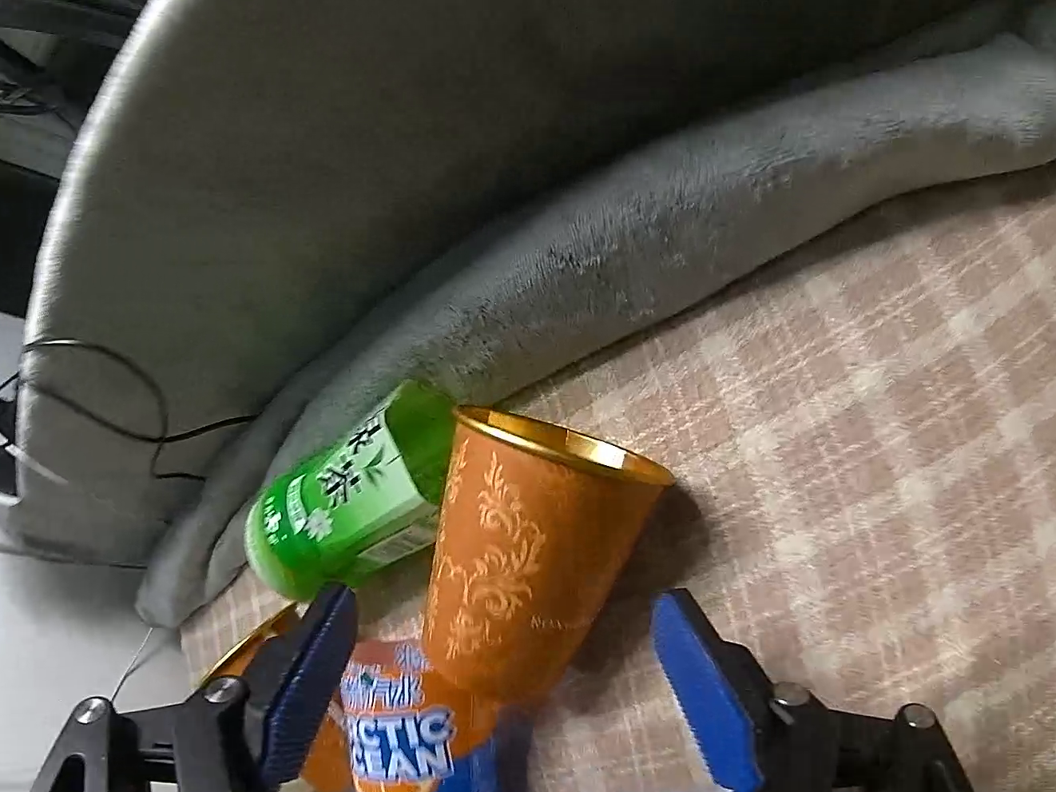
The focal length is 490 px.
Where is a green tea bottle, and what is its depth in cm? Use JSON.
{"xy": [356, 506], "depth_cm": 18.0}
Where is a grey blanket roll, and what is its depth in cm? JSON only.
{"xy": [649, 236], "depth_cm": 14.0}
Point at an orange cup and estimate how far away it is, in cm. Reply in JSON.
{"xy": [546, 510], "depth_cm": 11.8}
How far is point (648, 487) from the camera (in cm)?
12.2
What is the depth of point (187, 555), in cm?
33.3
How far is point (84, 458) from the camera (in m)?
0.232
